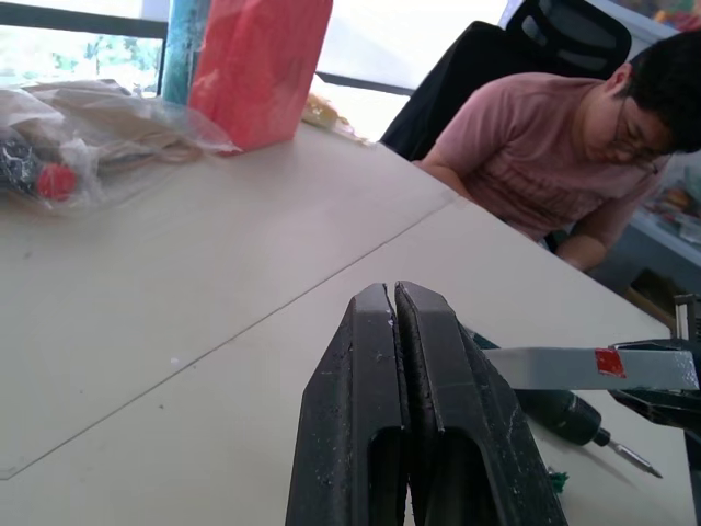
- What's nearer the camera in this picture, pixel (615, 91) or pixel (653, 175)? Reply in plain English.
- Pixel (615, 91) sits closer.
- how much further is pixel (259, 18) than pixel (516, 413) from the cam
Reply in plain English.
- Pixel (259, 18) is 382 millimeters farther back.
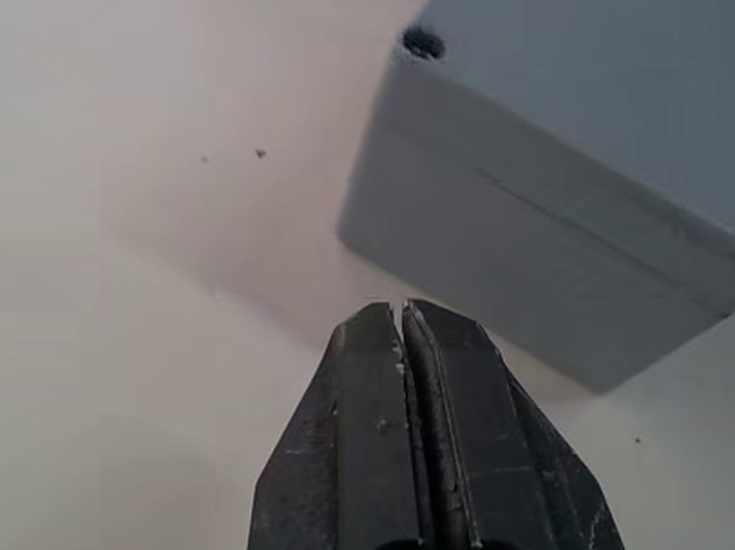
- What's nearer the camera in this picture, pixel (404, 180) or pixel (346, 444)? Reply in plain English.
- Pixel (346, 444) sits closer.
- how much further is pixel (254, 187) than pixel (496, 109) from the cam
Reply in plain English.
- Pixel (254, 187) is 45 millimeters farther back.
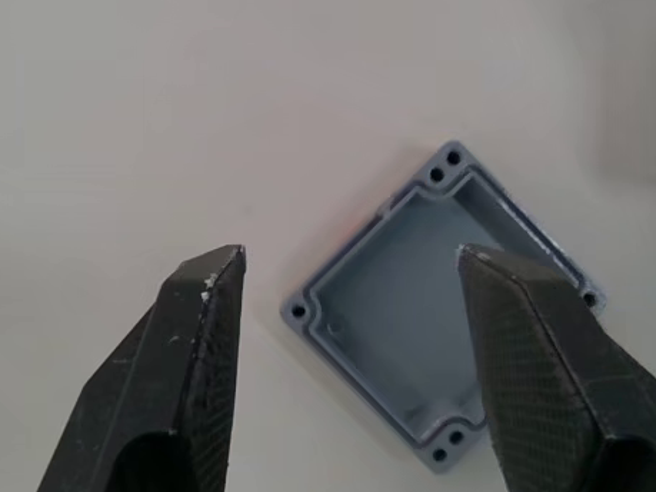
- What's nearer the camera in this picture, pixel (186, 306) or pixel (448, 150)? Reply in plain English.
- Pixel (186, 306) sits closer.
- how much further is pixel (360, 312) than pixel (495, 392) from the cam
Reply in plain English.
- Pixel (360, 312) is 89 millimeters farther back.
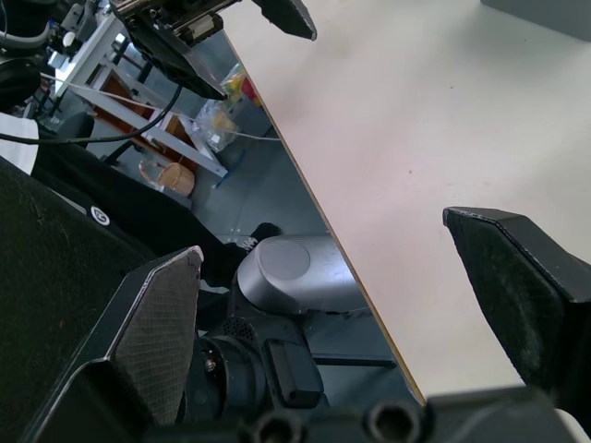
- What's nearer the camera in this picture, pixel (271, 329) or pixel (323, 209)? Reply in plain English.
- Pixel (323, 209) sits closer.
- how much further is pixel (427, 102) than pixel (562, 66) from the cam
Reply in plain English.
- Pixel (427, 102) is 42 millimeters farther back.
